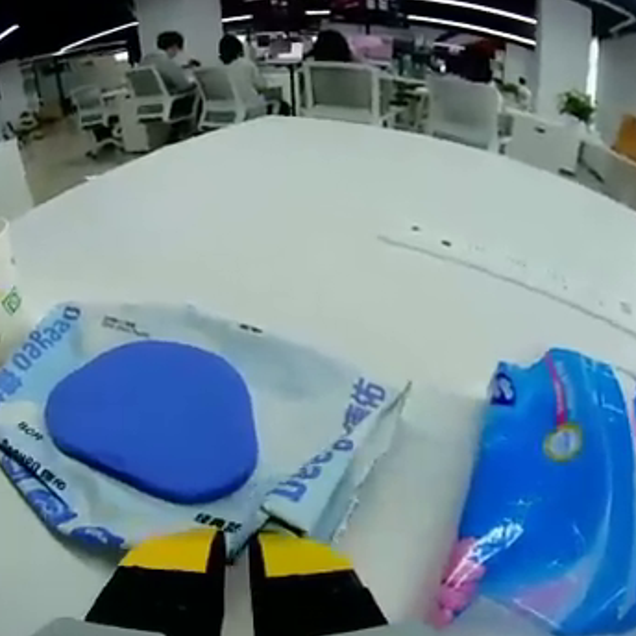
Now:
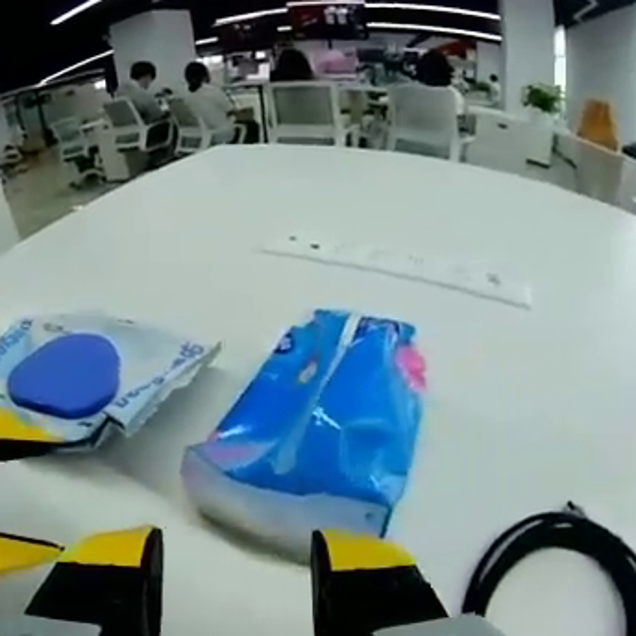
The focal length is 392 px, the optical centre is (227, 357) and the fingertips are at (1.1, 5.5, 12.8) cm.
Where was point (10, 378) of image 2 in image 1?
[48, 403]
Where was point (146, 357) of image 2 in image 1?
[297, 392]
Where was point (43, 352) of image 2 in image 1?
[107, 362]
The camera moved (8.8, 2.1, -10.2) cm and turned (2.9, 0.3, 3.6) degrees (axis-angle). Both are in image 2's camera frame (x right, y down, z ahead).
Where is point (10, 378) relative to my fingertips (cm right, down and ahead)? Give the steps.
Same point in image 1: (48, 403)
Lens distortion: large, but it has little effect on this depth
Corrected for the turn = (48, 403) rotated by (-2.9, -0.3, -3.6) degrees = (48, 435)
Disparity in y = 435 - 378 = 57 px
Pixels from centre = 435 - 357 = 78 px
Depth = (focal length * move down - pixels from centre * move ahead) / disparity = (392 * 2.1 - 78 * (-10.2)) / 57 = (823.2 - (-795.6)) / 57 = 1618.8 / 57 = 28.4 cm
Right of the camera: about -17.7 cm
Down from the camera: about 1.7 cm
Offset = (right, down, depth) - fingertips = (-17.7, 1.7, 28.4) - (1.1, 5.5, 12.8) = (-18.8, -3.8, 15.6) cm
If I closed now, would that point be between the fingertips? no
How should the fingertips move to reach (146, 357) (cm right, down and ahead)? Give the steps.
Same point in image 1: (297, 392)
Lens distortion: small
Corrected for the turn = (297, 392) rotated by (-2.9, -0.3, -3.6) degrees = (298, 408)
Disparity in x = 298 - 146 = 152 px
Pixels from centre = 298 - 227 = 71 px
Depth = (focal length * move right - pixels from centre * move ahead) / disparity = (392 * 8.8 - 71 * (-10.2)) / 152 = (3449.6 - (-724.2)) / 152 = 4173.8 / 152 = 27.5 cm
Right of the camera = (x - centre x) * depth / focal length = (146 - 227) * 27.5 / 392 = -5.7 cm
Down from the camera = (y - centre y) * depth / focal length = (357 - 357) * 27.5 / 392 = 0.0 cm
Offset = (right, down, depth) - fingertips = (-5.7, 0.0, 27.5) - (1.1, 5.5, 12.8) = (-6.8, -5.5, 14.7) cm
If I closed now, would that point be between the fingertips? no
